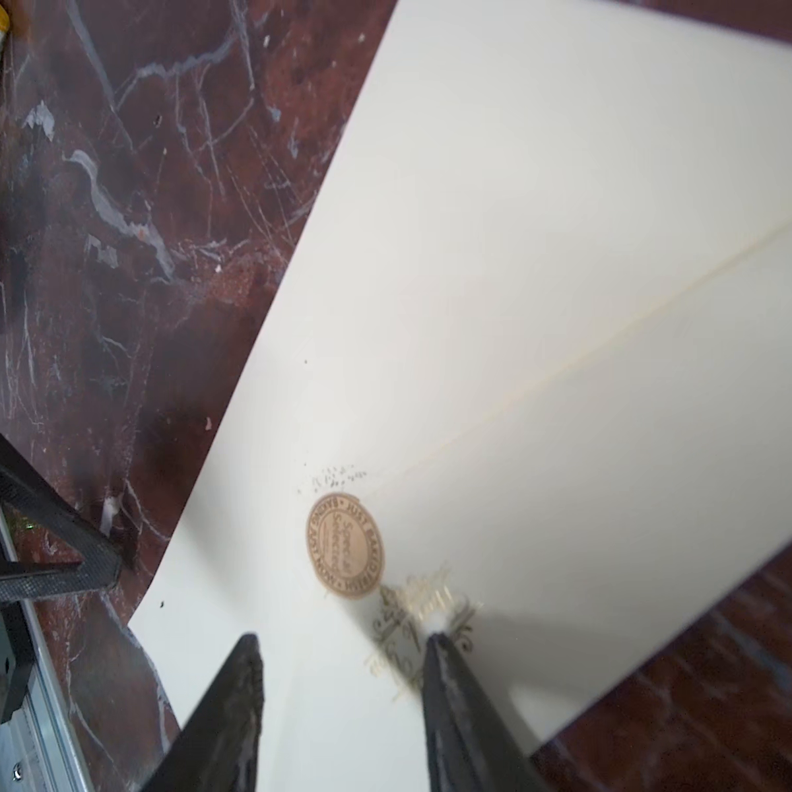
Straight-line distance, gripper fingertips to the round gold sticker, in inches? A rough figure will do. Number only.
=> 1
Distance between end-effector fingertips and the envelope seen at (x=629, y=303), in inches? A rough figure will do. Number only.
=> 3
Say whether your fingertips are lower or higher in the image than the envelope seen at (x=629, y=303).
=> lower
